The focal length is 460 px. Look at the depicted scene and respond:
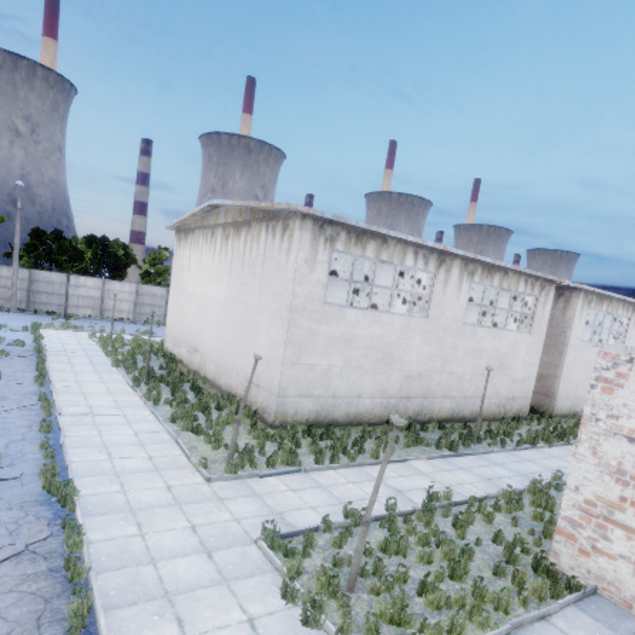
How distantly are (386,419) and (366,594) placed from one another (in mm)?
12176

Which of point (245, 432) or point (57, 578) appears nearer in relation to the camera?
point (57, 578)

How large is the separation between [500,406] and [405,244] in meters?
11.2

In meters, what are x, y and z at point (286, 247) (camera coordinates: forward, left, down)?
(17.23, 1.12, -2.54)

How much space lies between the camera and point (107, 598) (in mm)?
6877

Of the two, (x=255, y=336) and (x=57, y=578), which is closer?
(x=57, y=578)

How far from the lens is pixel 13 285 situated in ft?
127

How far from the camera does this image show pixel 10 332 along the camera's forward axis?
29.4m

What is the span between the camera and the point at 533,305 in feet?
85.3

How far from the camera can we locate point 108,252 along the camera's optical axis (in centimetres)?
4776

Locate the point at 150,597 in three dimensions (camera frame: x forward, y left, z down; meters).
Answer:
(7.03, 2.71, 4.53)

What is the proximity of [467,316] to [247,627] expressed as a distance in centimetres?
2607

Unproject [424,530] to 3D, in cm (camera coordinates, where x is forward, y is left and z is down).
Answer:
(1055, -261, 518)

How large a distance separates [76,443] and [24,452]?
1.31 m

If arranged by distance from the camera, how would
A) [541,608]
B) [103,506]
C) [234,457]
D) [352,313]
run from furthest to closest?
1. [352,313]
2. [234,457]
3. [103,506]
4. [541,608]

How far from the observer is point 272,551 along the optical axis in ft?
28.8

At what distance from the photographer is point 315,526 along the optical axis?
385 inches

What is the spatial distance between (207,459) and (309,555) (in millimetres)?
4664

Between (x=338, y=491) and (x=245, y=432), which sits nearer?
(x=338, y=491)

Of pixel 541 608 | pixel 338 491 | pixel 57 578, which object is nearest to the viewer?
pixel 57 578

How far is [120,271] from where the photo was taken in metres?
49.7

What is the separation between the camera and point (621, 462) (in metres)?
8.86

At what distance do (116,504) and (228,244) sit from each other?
14.6 m
